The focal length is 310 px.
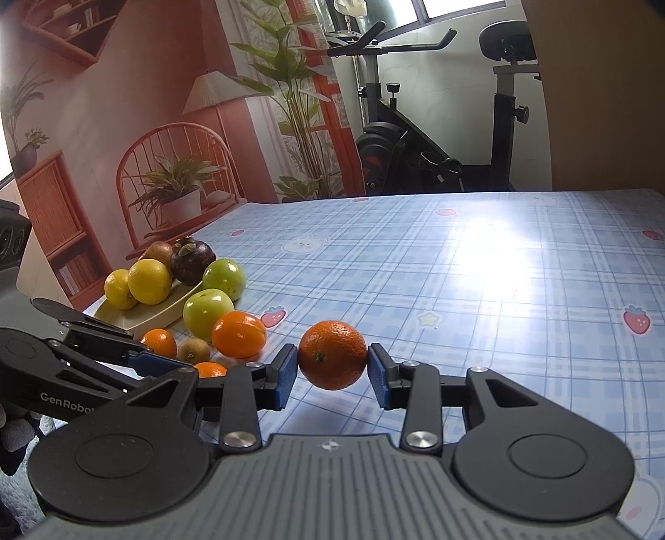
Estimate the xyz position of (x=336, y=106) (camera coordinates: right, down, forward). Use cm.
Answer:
(3.4, -65.3, 110.3)

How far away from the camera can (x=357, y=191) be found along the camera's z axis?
126.1cm

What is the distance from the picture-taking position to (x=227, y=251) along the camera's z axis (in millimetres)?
466

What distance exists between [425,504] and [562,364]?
0.523 feet

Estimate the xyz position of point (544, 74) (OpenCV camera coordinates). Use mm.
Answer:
(363, -334, 346)

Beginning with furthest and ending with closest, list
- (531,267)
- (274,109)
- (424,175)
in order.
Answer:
(424,175) → (274,109) → (531,267)

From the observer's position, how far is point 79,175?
70.9 centimetres

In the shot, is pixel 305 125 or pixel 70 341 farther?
pixel 305 125

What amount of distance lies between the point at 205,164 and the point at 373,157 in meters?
0.694

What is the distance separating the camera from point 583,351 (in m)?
0.139

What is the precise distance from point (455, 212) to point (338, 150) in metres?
0.903

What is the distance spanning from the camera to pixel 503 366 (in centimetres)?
15.7

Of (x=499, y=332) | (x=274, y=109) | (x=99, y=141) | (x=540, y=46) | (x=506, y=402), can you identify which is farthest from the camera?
(x=274, y=109)

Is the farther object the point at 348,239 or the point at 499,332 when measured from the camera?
the point at 348,239

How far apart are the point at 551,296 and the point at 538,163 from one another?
1025 mm

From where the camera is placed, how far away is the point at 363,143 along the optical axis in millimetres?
1254

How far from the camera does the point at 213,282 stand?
11.76 inches

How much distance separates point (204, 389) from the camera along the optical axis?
0.082 m

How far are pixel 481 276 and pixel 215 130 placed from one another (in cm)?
96.9

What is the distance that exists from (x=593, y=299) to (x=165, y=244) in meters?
0.486

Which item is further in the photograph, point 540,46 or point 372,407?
point 540,46

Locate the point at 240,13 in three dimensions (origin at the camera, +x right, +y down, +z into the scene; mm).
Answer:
(-314, -932, 793)

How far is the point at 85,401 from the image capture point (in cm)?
9.5
